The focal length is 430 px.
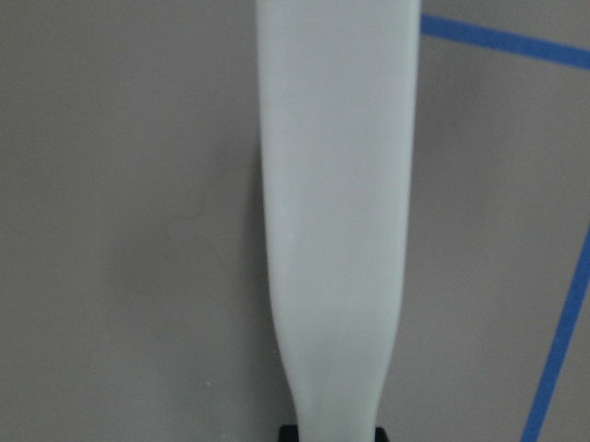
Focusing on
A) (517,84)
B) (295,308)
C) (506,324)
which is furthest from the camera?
(506,324)

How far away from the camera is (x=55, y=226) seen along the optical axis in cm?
25.7

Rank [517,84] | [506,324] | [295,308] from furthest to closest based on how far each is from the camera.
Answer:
[506,324] > [517,84] > [295,308]

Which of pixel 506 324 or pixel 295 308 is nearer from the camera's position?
pixel 295 308

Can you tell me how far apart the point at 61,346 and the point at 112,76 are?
0.169 m

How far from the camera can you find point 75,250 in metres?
0.259

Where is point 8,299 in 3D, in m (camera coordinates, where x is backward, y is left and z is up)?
(-0.265, 0.179, -0.050)

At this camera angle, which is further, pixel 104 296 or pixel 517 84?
pixel 104 296

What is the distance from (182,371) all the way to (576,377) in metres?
0.241

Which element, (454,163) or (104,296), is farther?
(104,296)

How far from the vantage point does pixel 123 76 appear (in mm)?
242

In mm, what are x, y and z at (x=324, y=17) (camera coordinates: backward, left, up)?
(-154, -10, 73)

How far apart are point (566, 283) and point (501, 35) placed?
0.146m

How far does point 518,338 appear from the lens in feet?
0.835

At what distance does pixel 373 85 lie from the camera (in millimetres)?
159

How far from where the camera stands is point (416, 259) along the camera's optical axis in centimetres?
25.0

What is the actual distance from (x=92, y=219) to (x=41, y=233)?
33 mm

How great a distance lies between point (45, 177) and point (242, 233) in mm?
122

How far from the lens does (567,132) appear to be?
23.5 centimetres

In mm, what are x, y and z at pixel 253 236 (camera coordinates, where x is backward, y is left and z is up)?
(-252, 25, -10)

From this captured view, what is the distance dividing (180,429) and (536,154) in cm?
27.3

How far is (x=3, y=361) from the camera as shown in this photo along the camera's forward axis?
27.2 cm

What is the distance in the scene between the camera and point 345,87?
0.157 m
